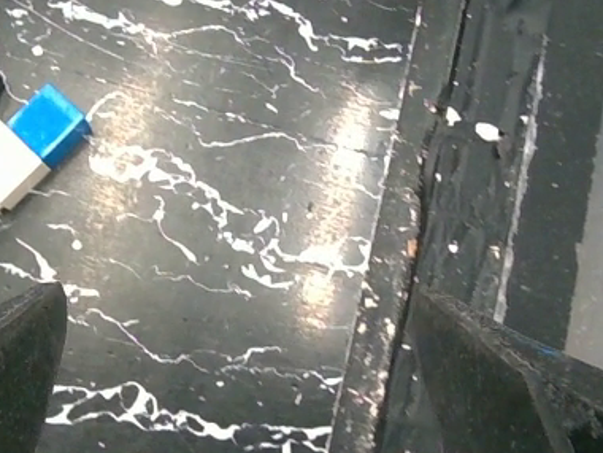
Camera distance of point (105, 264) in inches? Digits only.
16.0
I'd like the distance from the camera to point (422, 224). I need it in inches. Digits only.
18.1
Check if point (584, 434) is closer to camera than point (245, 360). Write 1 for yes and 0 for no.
1
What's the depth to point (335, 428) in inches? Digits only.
16.9
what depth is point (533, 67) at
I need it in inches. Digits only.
19.1
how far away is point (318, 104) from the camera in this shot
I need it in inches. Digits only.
17.6
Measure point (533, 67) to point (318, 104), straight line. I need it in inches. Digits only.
6.7
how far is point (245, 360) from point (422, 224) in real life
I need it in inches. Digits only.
6.3
